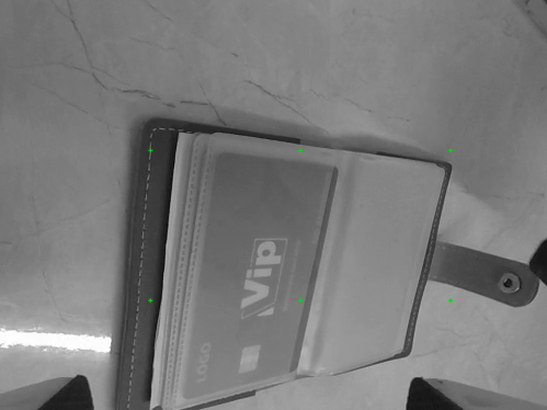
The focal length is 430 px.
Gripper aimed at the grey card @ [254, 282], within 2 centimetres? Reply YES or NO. YES
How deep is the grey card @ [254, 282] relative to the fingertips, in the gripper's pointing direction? 6.2 centimetres
